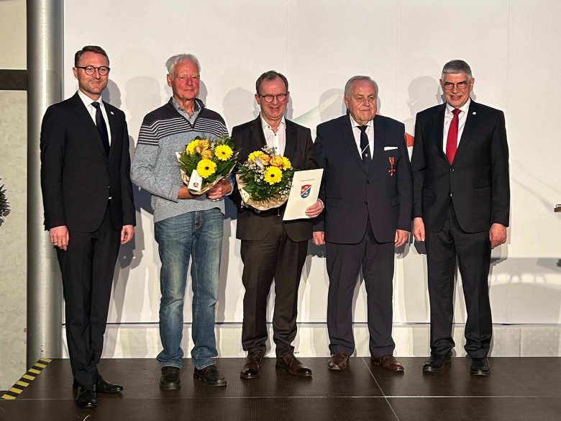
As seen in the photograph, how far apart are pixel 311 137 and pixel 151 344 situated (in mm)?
2002

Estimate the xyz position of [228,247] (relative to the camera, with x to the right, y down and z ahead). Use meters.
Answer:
(-0.42, 0.29, 5.93)

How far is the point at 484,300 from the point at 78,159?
115 inches

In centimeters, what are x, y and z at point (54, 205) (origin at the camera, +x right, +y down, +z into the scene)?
(-136, -3, 448)

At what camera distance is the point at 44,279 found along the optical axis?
566 centimetres

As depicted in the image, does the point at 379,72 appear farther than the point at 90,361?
Yes

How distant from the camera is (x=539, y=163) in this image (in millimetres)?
5930

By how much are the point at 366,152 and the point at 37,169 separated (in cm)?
248

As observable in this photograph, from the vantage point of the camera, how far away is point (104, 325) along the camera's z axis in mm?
4758

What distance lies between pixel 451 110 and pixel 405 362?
1.87 meters

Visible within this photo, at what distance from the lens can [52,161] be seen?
14.6 ft

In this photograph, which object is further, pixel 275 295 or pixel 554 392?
pixel 275 295

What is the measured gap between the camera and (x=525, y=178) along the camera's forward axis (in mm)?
5941

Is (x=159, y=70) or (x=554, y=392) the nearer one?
(x=554, y=392)

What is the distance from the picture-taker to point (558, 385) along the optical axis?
16.3ft

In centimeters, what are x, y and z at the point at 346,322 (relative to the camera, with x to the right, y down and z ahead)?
(47, 80, 530)

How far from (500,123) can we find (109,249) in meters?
2.81

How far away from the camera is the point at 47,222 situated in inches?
177

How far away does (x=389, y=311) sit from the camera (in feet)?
17.4

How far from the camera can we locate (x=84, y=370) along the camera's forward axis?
459cm

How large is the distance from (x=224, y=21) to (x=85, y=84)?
158 cm
